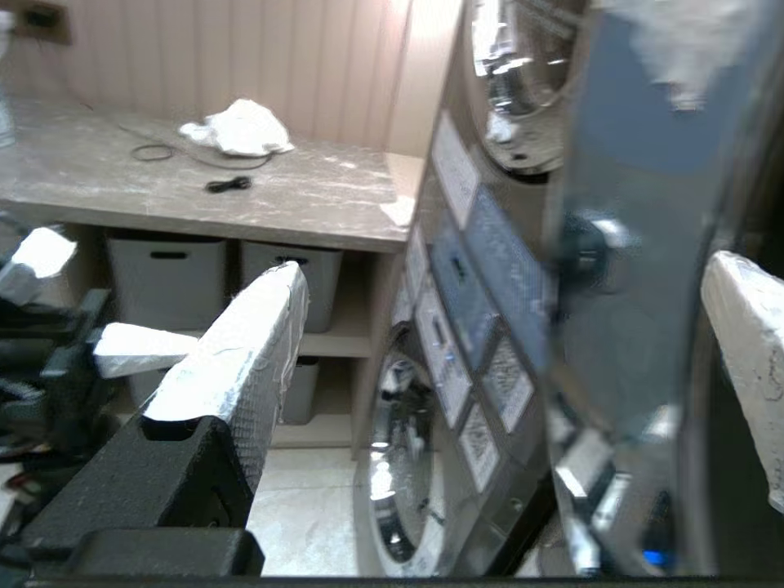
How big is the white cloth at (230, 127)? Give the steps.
True size ≈ 27.0 cm
Edge pixels: (180, 127), (285, 127)
Size in the image = 285 − 180 = 105 px
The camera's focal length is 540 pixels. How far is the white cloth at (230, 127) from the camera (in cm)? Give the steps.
Depth = focal length × true size ÷ size in the image = 540 × 27.0 ÷ 105 = 138.9 cm
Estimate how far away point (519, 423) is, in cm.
63.7
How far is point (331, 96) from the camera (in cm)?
152.9
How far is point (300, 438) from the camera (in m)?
1.731
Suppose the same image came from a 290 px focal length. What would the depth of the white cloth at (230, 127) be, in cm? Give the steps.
Depth = focal length × true size ÷ size in the image = 290 × 27.0 ÷ 105 = 74.6 cm
